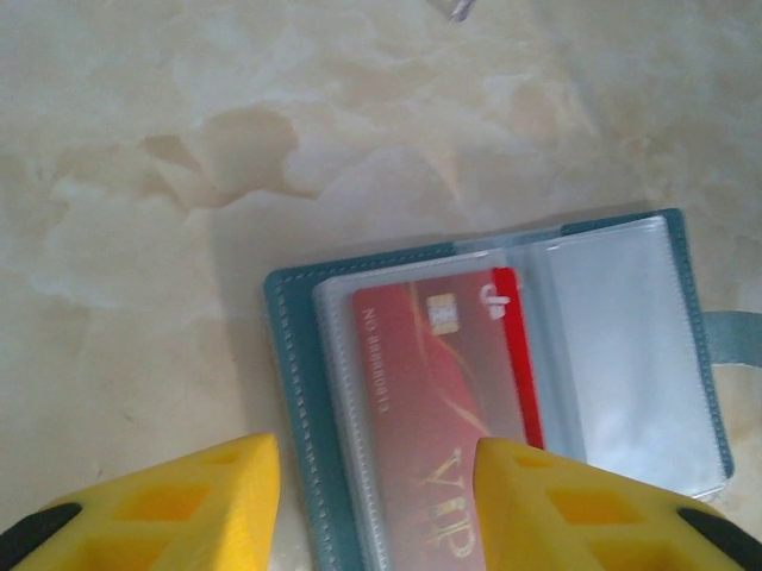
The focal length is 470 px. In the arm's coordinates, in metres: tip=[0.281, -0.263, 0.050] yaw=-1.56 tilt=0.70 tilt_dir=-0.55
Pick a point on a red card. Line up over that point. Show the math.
Red card: at (443, 339)
Going straight down, the gripper lands at: (329, 434)
Error right in the picture ≈ 0.030 m
Error up in the picture ≈ 0.025 m
Picture right, in the arm's axes = (cos(yaw), sin(yaw)) = (cos(-1.56), sin(-1.56)) = (0.011, -1.000)
Picture up, in the arm's axes = (-sin(yaw), cos(yaw)) = (1.000, 0.011)
Move = error right · picture right + error up · picture up = 0.030 · (0.011, -1.000) + 0.025 · (1.000, 0.011) = (0.025, -0.030) m
Goal = tip + move = (0.281, -0.263) + (0.025, -0.030) = (0.306, -0.293) m
Length of the move = √(0.025² + (-0.030)²) = 0.039 m
Already lined up (within 0.02 m)? 0.039 ≥ 0.02, so no
